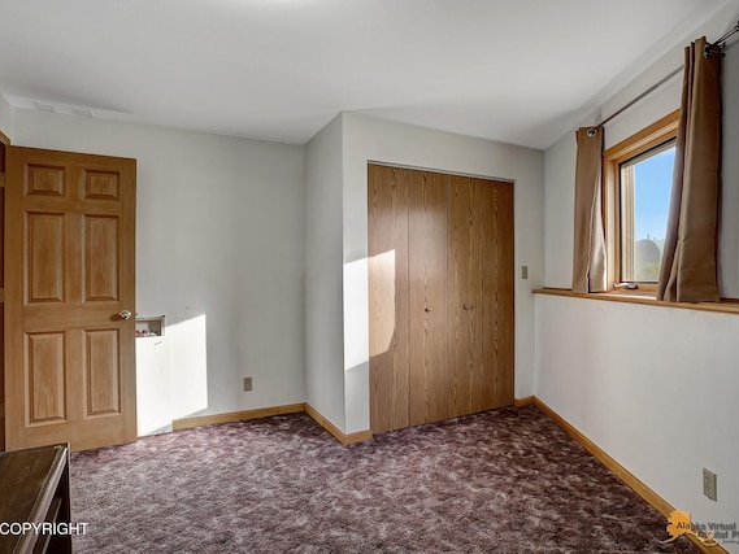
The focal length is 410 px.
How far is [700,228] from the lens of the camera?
192cm

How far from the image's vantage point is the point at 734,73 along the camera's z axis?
1.88 meters

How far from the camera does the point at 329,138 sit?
319 cm

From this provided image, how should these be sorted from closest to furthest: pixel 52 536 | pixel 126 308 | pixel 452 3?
pixel 52 536
pixel 452 3
pixel 126 308

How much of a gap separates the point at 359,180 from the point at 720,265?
6.93ft

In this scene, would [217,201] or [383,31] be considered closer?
[383,31]

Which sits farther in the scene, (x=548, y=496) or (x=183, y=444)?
(x=183, y=444)

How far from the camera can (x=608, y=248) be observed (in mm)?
2986

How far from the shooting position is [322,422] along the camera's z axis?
3304mm

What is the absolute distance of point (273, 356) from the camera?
3.56 meters

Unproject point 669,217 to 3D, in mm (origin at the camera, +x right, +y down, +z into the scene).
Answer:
(1510, -301, 2100)

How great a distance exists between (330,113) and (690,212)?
88.8 inches

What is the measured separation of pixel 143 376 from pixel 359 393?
161 cm

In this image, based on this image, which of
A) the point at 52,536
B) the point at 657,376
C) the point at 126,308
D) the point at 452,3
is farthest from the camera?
the point at 126,308

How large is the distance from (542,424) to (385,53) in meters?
2.92

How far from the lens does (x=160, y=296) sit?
318 centimetres

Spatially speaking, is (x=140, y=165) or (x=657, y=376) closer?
(x=657, y=376)

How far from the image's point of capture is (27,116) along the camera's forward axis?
2.82 metres

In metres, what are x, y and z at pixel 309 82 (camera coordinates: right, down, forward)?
(-0.37, -1.20, 2.53)

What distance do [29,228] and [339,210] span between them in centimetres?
208

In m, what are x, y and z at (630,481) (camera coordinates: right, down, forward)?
(1.47, 1.16, 2.35)

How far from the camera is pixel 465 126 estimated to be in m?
3.27

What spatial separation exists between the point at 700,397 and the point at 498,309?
5.96 ft
